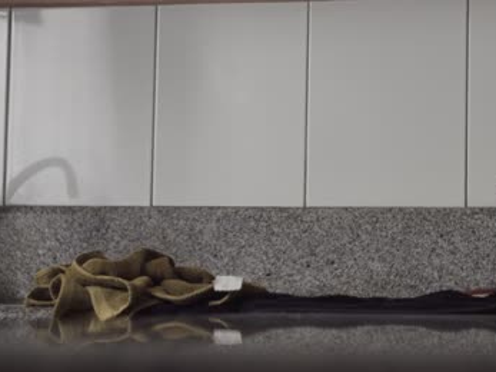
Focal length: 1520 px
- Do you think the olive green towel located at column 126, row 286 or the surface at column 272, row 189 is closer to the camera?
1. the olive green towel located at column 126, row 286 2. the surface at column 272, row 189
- 1. the olive green towel located at column 126, row 286
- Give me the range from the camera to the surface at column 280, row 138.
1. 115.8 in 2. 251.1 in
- 1. 115.8 in
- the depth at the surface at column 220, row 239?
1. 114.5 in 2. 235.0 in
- 1. 114.5 in
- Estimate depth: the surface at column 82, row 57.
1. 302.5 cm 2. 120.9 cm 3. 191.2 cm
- 1. 302.5 cm
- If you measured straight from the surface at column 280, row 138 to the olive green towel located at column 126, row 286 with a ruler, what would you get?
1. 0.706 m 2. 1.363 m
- 1. 0.706 m
